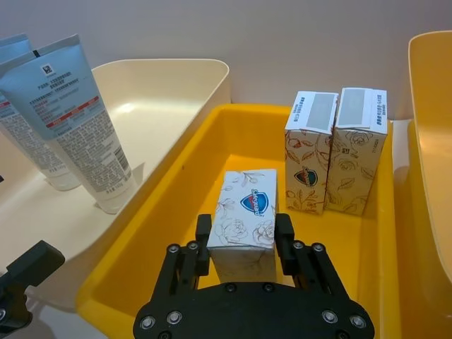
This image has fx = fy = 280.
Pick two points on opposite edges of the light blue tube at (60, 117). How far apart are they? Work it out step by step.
Real size ≈ 13.8 cm
Edges: (34, 51), (90, 192)
Apparent size = √((90 - 34)² + (192 - 51)²) = 152 px
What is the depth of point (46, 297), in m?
0.221
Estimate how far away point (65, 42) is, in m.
0.231
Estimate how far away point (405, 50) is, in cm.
31.5
